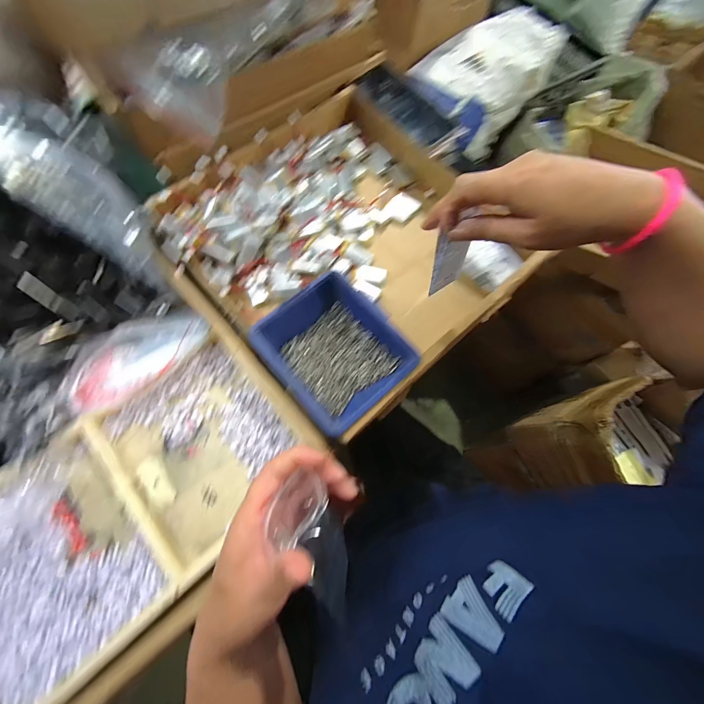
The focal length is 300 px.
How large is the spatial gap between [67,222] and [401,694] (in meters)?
0.422

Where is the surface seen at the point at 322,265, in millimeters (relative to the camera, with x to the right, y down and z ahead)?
(-39, -114, 396)

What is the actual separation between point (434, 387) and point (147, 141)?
97.1 cm

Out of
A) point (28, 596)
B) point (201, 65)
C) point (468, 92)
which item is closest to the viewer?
point (28, 596)

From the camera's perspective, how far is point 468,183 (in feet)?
0.703

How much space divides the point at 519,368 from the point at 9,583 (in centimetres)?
102.5

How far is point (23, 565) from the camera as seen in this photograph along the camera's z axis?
10.86 inches

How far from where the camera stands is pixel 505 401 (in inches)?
37.85

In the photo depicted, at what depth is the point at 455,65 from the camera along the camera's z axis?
0.921 metres

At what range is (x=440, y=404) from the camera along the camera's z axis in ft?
3.538

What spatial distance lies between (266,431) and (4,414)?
0.765 ft

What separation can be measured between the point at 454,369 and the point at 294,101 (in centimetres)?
84.4

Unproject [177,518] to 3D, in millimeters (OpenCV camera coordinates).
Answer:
(-173, 165, 300)

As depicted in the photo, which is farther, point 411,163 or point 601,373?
point 601,373

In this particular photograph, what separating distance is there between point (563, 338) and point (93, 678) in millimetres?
944

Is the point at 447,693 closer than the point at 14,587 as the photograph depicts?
Yes

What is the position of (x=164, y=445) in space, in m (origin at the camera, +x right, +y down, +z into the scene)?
(-0.199, 0.099, 0.319)

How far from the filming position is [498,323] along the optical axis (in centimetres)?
86.9

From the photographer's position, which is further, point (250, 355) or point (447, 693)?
point (250, 355)

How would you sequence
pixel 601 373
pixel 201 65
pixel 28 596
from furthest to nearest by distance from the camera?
pixel 601 373 > pixel 201 65 > pixel 28 596

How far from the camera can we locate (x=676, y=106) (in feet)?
3.500

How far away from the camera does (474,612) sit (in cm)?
18.1

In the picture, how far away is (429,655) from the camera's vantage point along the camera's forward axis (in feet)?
0.581
